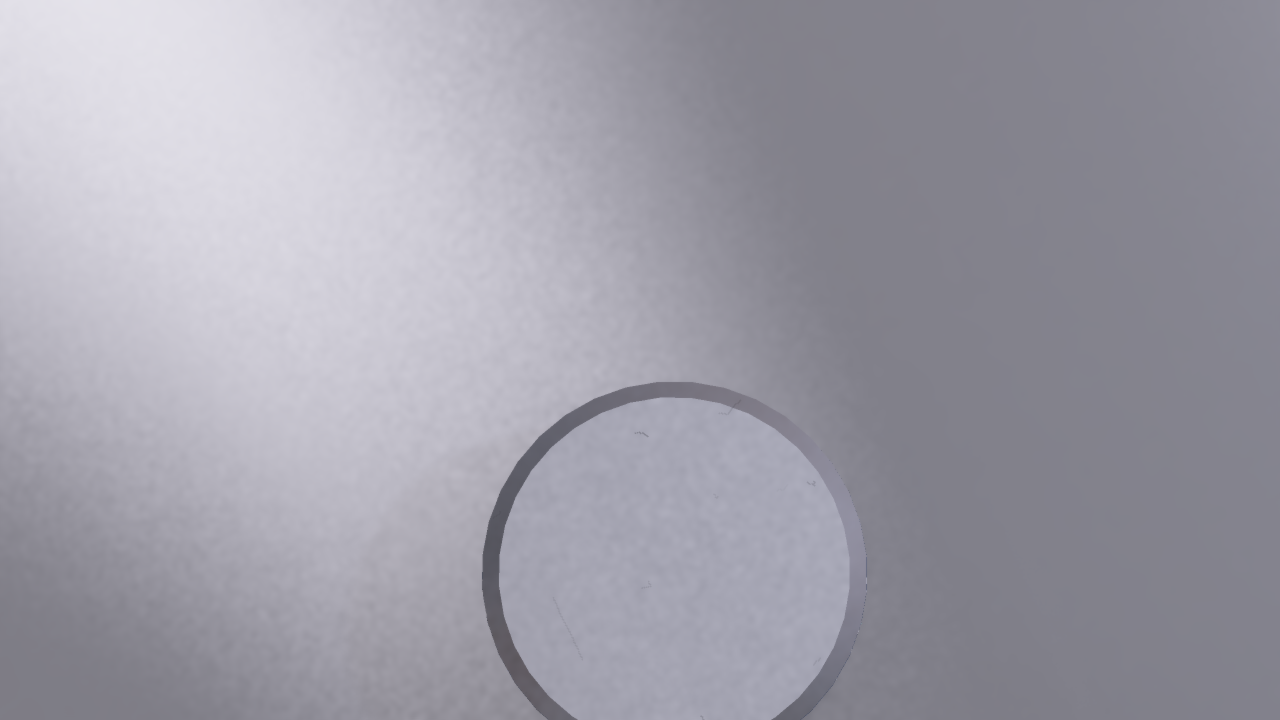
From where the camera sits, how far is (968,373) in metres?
0.663

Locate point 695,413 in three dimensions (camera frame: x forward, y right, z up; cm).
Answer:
(62.8, 1.2, -1.2)

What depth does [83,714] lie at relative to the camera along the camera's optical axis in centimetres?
65.7

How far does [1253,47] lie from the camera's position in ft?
2.204

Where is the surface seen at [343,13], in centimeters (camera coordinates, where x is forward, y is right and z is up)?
(67.7, -7.0, 8.2)

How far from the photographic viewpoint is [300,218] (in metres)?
0.671

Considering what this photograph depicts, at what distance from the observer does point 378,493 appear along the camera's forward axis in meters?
0.662

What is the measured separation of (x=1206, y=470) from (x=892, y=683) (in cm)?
8.8

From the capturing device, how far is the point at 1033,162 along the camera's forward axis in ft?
2.195

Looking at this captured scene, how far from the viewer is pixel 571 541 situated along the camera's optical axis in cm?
62.5

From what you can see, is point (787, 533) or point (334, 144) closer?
point (787, 533)

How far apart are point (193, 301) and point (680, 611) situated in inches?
5.54

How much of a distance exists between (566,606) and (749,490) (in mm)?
47

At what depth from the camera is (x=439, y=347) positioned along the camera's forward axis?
666mm

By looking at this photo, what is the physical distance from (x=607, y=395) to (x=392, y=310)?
65 millimetres

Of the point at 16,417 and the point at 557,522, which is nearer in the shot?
the point at 557,522
